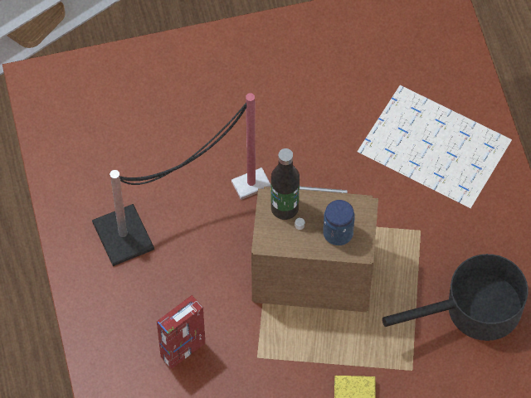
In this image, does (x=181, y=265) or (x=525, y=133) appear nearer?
(x=181, y=265)

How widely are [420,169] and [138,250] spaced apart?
68.0cm

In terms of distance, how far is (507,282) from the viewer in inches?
175.13

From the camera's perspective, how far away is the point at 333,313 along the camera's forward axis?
4416mm

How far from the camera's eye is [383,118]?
465.3cm

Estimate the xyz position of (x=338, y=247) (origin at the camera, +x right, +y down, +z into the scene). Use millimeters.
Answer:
(155, 103, 4223)

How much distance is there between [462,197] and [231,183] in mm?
531

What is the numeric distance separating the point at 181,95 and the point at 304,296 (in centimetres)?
62.2

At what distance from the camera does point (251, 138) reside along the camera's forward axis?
4.361m

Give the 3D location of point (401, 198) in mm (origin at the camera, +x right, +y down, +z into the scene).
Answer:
(312, -1, 4553)

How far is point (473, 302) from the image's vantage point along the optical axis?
14.518 feet

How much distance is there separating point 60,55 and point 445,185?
0.971 m

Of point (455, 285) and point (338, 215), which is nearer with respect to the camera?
point (338, 215)

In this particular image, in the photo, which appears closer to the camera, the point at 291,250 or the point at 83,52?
the point at 291,250

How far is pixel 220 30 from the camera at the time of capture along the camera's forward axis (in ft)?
15.649

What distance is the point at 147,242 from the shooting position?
14.708 feet

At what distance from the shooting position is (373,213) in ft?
13.980
